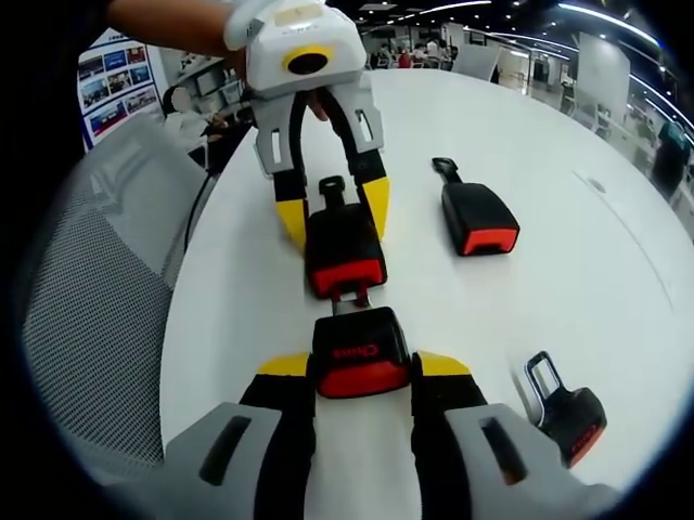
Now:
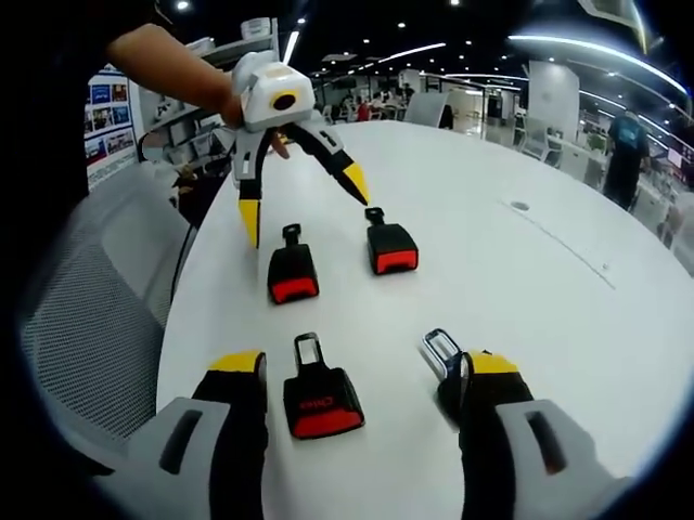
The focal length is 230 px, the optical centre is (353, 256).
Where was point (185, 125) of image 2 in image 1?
[214, 74]
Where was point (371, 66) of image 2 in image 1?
[412, 17]
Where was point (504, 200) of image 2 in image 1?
[581, 175]
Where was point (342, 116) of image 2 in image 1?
[380, 65]
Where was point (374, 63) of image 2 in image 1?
[415, 14]
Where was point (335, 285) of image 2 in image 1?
[405, 266]
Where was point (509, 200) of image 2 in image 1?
[585, 177]
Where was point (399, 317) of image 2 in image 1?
[492, 325]
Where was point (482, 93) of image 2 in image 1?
[528, 56]
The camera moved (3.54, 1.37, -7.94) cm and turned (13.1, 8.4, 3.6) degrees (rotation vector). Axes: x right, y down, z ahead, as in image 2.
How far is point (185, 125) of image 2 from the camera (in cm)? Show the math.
Match in image 1: (214, 74)
Lens distortion: too large to triangulate
Estimated depth: about 194.3 cm
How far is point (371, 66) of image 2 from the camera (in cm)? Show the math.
Match in image 1: (412, 17)
Lens distortion: too large to triangulate
Estimated depth: about 463.1 cm
